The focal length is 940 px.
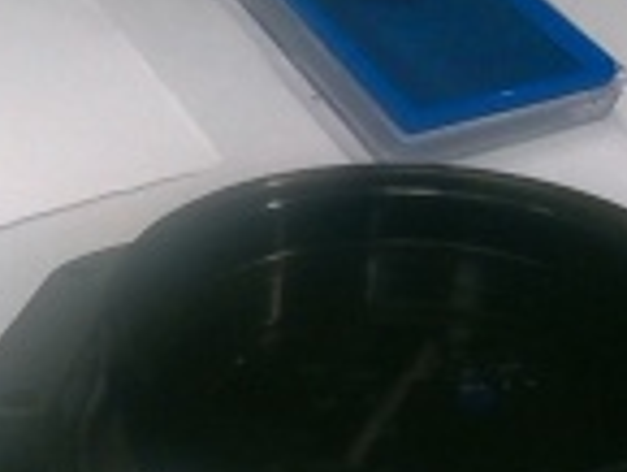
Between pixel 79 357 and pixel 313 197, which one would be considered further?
pixel 313 197

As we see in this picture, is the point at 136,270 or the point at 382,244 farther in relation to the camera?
the point at 382,244

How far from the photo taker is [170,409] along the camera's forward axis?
79 mm

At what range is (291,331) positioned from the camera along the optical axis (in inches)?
4.77

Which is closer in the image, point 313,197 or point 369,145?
point 313,197

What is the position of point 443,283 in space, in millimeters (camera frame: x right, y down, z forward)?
(18, 7, 129)

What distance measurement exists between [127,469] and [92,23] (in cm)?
20.2

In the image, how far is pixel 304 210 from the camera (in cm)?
12.9

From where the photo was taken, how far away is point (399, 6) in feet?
0.92

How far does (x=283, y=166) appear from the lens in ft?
0.80

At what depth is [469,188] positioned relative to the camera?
13.0 centimetres

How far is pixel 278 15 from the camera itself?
0.28m

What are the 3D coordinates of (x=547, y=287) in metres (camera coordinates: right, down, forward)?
(0.031, 0.007, 0.125)

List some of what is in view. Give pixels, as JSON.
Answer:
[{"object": "round black cap", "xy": [425, 374]}]

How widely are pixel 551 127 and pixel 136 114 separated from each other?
0.12 m

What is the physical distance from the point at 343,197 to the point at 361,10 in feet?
0.51

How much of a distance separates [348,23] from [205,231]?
164 millimetres

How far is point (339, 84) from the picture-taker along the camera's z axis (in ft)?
0.84
